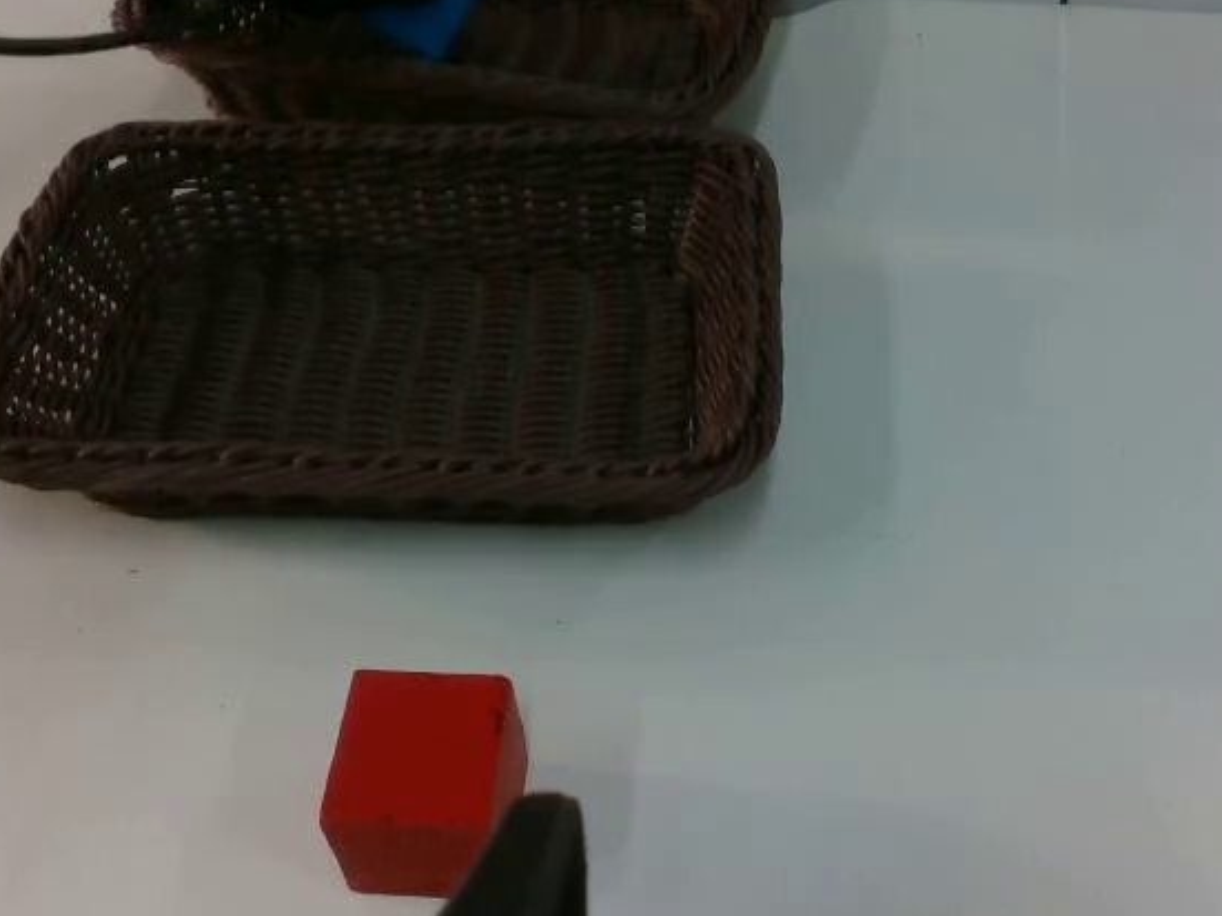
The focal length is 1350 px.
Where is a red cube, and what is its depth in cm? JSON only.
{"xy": [431, 752], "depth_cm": 38.3}
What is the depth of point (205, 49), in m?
0.595
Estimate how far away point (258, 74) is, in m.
0.597
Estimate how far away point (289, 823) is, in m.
0.427
